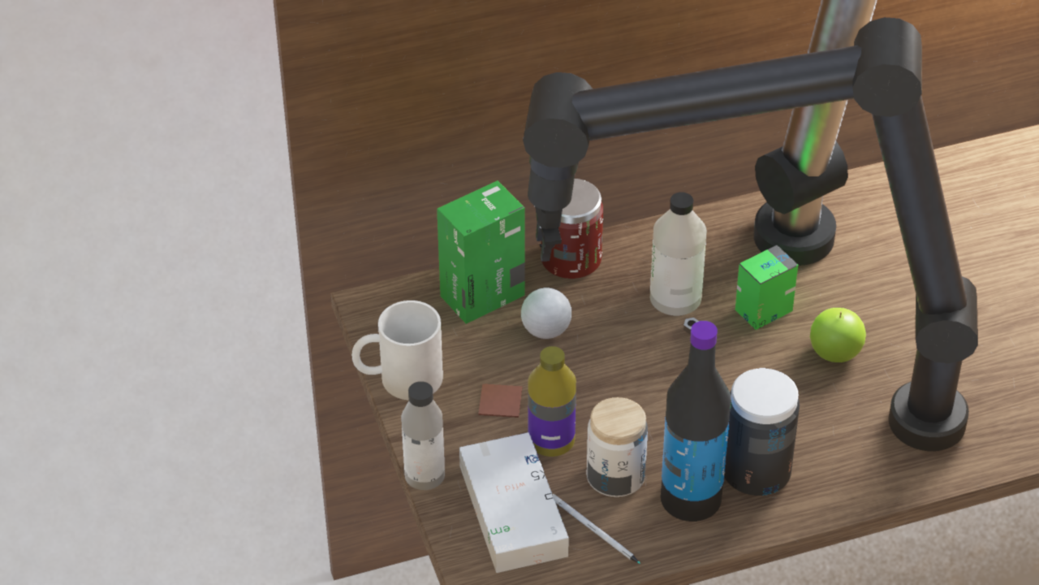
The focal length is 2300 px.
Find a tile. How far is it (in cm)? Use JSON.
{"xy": [500, 400], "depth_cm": 295.7}
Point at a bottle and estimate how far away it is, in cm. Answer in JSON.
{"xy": [696, 432], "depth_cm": 270.3}
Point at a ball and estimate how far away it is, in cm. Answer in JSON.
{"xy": [546, 313], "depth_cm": 299.1}
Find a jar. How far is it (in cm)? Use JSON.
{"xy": [617, 447], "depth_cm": 277.9}
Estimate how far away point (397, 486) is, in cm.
363.5
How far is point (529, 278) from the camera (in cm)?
311.7
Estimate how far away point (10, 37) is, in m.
4.730
